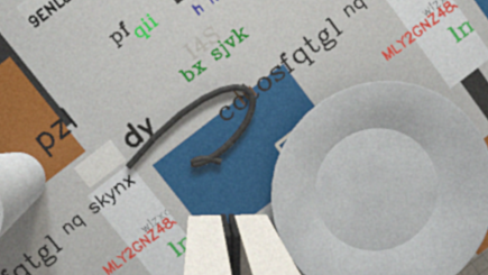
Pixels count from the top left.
How close are the fingertips to the plate at (383,191), distance-wise, in cm? Answer in JSON.
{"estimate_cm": 27.1}

Work out how far point (274,201) is from the camera's viewpoint. I need it in cm. Answer in JSON.
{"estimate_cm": 30.5}

Tell me whether point (274,201) is left or right of the end effector. Answer in JSON.
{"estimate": "right"}

